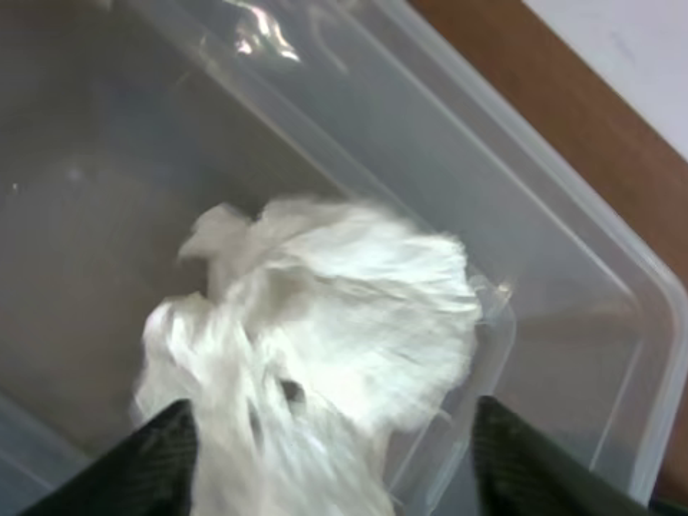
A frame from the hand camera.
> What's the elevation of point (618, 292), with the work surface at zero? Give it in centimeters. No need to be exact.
10 centimeters.
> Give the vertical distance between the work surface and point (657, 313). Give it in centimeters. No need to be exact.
11 centimeters.
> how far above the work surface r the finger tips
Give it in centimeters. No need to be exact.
13 centimeters.
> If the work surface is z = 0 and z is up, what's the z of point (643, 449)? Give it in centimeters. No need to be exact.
11 centimeters.
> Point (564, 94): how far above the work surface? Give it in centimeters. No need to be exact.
0 centimeters.
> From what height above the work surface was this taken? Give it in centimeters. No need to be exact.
23 centimeters.
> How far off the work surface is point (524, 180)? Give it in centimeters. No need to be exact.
9 centimeters.
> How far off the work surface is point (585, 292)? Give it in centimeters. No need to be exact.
8 centimeters.
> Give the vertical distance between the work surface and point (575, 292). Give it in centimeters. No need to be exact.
7 centimeters.
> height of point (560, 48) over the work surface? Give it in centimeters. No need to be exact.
0 centimeters.
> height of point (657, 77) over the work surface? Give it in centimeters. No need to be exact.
3 centimeters.
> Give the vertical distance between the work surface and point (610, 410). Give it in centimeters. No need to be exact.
10 centimeters.
